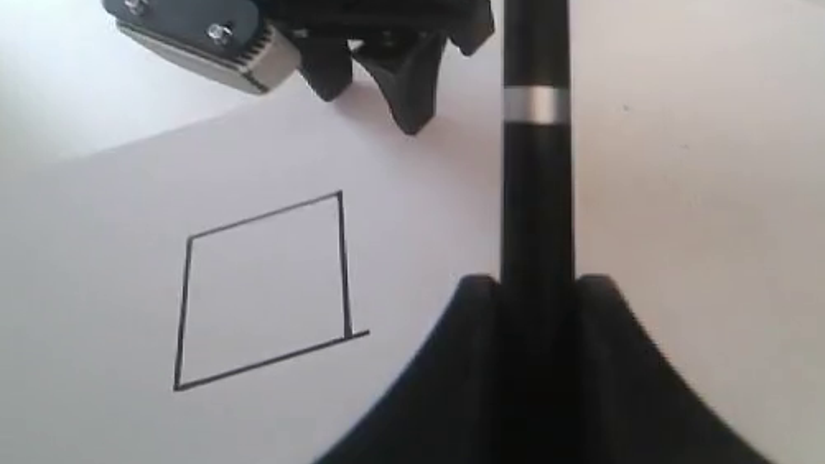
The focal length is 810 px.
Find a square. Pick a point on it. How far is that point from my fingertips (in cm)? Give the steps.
Where the fingertips would meet: at (536, 334), depth ≈ 12.0 cm
Square: at (265, 301), depth ≈ 38.5 cm
Forward = object depth - fingertip depth = 38.5 - 12.0 = 26.5 cm
Right of the fingertips ≈ -12.4 cm
Down from the fingertips ≈ 5.5 cm
Distance = √(forward² + right² + down²) = √(26.5² + (-12.4)² + 5.5²) = 29.8 cm
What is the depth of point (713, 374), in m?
0.31
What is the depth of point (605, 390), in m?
0.09
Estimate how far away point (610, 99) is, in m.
0.40
